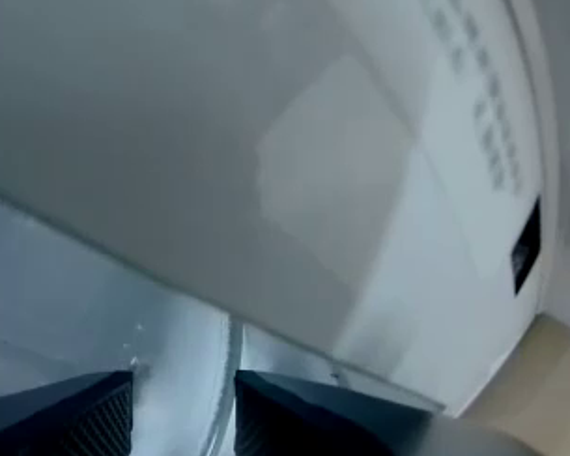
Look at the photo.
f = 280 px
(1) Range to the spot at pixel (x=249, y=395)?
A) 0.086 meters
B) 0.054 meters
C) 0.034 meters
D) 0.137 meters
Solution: A
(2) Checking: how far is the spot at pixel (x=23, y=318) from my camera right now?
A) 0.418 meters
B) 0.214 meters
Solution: B
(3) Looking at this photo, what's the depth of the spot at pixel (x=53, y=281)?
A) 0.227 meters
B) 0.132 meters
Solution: A
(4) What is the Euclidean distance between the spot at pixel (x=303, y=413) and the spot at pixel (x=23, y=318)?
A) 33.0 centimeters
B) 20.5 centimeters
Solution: A
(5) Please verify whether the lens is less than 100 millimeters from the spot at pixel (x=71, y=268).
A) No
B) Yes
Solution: A
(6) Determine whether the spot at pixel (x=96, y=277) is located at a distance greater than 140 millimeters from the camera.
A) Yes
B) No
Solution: A
